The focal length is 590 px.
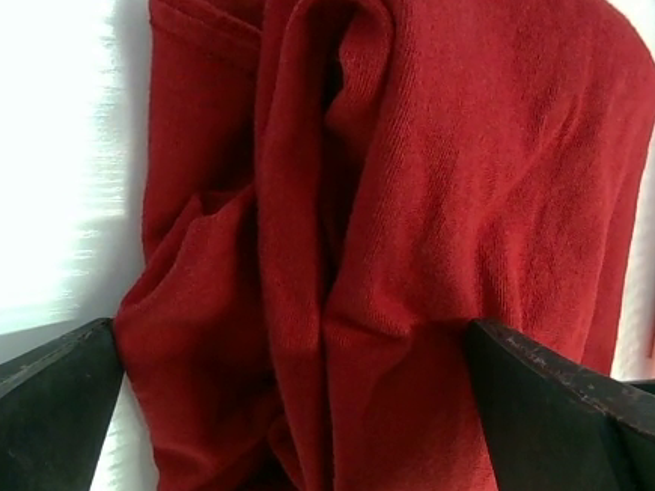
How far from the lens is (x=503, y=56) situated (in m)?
0.127

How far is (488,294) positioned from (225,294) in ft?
0.198

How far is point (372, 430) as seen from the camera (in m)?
0.121

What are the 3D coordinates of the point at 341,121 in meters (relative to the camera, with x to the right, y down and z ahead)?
(0.003, -0.024, 0.114)

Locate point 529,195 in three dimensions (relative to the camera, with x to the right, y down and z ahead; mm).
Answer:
(48, -12, 142)

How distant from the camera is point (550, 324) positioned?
0.155m

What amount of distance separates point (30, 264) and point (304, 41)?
79mm

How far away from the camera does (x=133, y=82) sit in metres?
0.142

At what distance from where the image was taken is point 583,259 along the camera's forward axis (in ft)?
0.519

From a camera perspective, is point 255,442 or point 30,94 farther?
point 255,442

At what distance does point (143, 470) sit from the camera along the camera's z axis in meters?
0.159

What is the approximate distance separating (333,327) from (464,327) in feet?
0.104

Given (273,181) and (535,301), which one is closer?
(273,181)

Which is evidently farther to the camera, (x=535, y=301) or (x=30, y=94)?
(x=535, y=301)

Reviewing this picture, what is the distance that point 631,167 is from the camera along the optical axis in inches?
6.94

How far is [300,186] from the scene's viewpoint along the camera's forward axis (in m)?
0.119

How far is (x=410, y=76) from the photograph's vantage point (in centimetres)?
11.0

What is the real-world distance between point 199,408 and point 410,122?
0.086 metres

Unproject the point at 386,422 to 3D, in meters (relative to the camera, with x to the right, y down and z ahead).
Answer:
(0.012, 0.037, 0.123)

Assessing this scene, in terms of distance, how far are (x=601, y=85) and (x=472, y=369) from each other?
77 millimetres

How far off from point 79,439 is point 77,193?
0.056 meters
